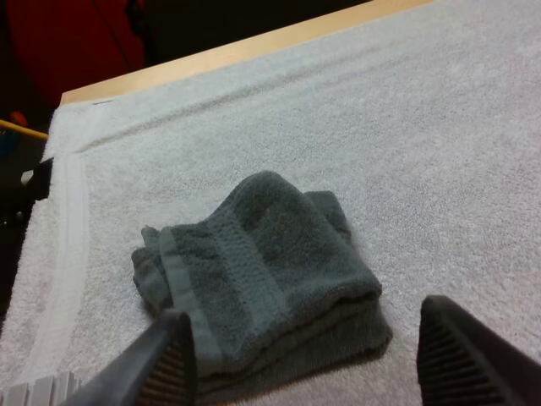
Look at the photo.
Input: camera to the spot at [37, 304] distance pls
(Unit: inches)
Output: 16.4 inches
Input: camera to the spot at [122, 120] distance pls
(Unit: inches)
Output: 23.4 inches
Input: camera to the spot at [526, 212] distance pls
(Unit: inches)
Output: 14.5 inches
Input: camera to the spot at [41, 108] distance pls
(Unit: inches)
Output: 43.6 inches
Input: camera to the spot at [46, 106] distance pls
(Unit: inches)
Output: 43.8 inches
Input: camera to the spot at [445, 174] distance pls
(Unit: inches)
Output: 16.2 inches
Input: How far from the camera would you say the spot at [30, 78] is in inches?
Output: 42.0 inches
